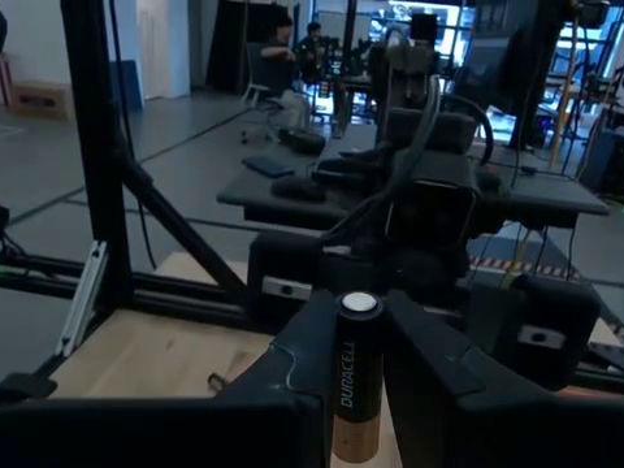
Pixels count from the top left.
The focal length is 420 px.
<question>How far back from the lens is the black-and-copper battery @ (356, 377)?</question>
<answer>3.7 inches.</answer>
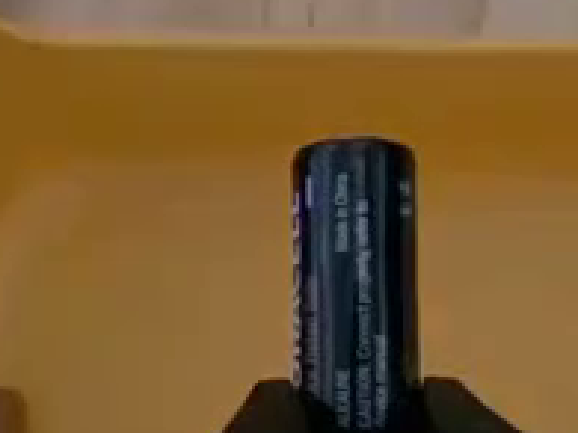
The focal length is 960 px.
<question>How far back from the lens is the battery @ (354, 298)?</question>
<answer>3.8 inches.</answer>
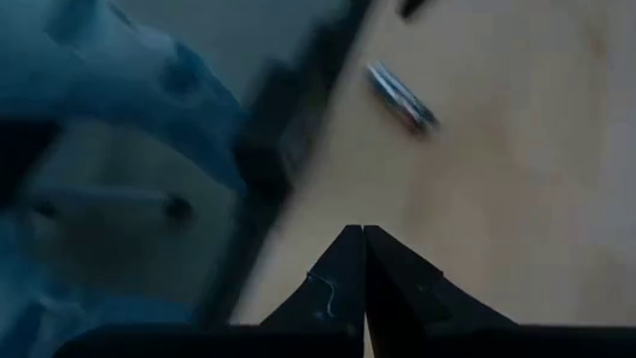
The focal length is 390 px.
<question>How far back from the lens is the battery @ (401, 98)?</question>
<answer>8.8 inches.</answer>
